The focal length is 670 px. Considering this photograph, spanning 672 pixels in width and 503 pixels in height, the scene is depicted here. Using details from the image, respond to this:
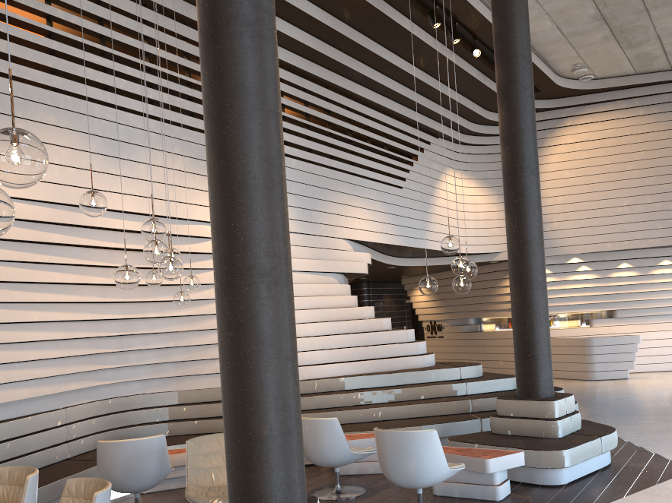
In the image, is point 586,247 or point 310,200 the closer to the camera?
point 310,200

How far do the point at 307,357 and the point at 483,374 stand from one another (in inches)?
103

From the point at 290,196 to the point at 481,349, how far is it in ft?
29.9

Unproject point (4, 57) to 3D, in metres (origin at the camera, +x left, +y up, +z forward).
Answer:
(2.93, 1.71, 6.18)

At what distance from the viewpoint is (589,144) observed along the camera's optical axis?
14255mm

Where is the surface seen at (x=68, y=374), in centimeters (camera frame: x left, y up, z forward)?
(281, -129, 700)

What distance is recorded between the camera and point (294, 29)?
926cm

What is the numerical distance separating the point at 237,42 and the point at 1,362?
13.8 feet

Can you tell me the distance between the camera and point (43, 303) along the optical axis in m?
6.38

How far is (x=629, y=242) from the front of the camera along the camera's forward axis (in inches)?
544

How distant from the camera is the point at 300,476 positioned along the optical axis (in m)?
3.08

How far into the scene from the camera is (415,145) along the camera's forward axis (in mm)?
13062

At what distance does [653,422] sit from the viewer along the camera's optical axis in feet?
28.5

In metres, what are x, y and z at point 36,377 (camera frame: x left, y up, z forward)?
(2.86, -1.20, 6.37)

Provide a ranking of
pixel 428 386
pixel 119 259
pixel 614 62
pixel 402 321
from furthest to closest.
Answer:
1. pixel 402 321
2. pixel 614 62
3. pixel 428 386
4. pixel 119 259

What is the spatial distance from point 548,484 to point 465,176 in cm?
959

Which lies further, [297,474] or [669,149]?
[669,149]

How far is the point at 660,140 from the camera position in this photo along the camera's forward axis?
13.8 metres

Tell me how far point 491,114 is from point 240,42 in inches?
465

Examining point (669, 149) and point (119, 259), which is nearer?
point (119, 259)

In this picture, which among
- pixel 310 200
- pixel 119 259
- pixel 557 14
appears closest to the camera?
pixel 119 259

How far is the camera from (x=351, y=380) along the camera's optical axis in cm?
834

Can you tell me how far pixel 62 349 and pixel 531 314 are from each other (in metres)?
4.72
